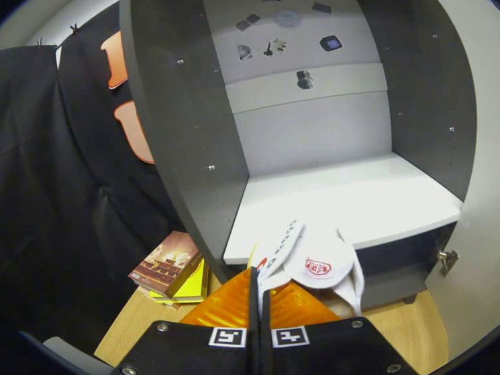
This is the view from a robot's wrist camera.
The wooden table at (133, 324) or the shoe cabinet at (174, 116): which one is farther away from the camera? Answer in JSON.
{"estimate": "wooden table"}
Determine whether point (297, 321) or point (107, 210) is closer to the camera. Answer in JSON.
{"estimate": "point (297, 321)"}
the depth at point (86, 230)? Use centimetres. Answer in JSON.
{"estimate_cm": 71.7}
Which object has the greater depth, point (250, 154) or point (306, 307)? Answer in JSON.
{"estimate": "point (250, 154)"}
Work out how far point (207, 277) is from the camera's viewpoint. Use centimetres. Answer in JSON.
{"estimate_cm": 56.3}
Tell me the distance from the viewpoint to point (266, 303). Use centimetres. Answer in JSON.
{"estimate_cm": 9.7}
